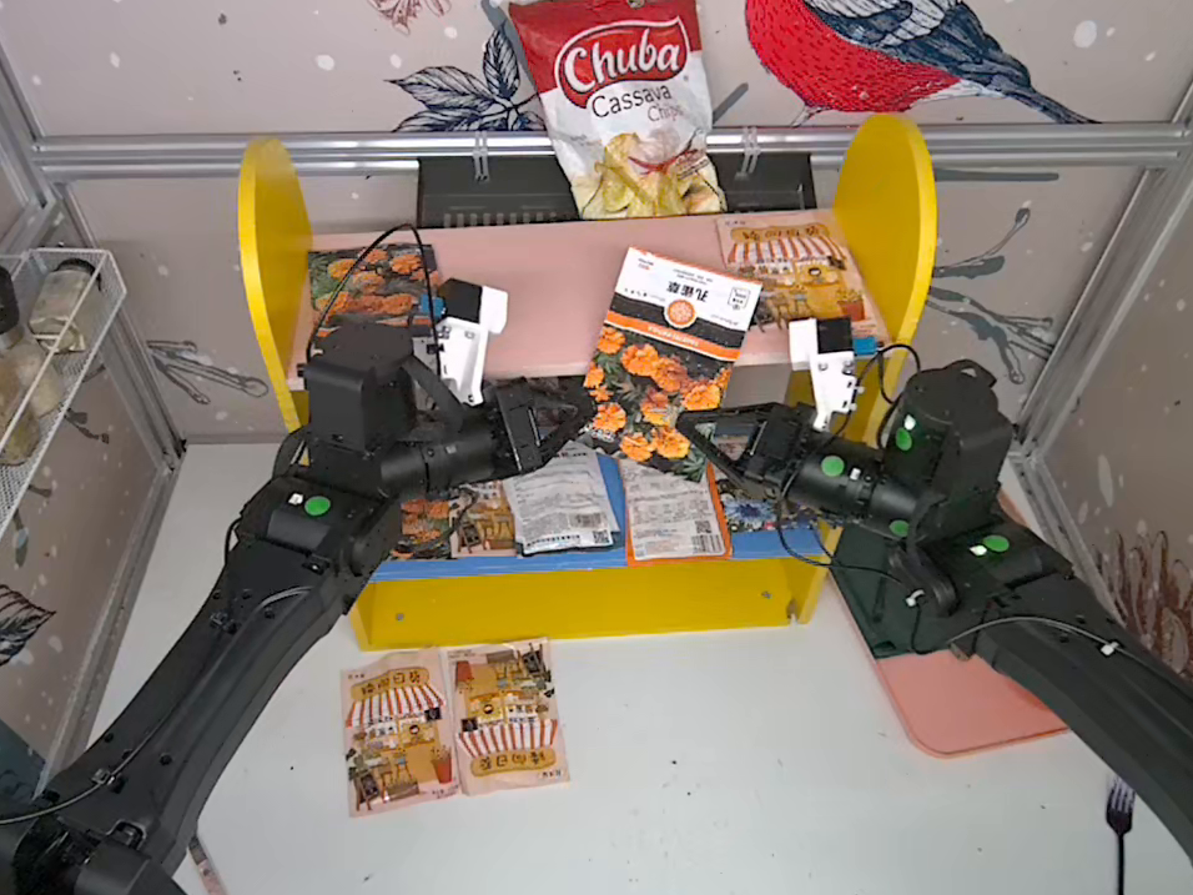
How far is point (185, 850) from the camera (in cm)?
45.7
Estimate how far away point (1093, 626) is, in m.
0.531
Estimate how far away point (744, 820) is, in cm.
89.5
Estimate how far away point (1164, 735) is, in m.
0.475
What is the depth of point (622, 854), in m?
0.874
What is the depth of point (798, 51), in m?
0.915
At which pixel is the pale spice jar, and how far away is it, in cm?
(63, 317), 85.0 cm
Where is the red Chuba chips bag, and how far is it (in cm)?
(619, 68), 83.3 cm
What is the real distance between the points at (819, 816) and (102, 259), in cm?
90.5
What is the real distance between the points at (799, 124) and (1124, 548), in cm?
63.8
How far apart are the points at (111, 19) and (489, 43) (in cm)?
35.7
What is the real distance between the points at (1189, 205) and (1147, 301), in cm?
11.2
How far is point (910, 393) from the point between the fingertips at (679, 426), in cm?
18.5
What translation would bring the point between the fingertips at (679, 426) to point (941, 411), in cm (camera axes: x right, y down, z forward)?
14.5, 0.4, -14.3
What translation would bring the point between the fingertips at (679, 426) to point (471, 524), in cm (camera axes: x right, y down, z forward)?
-18.5, 8.1, 23.3
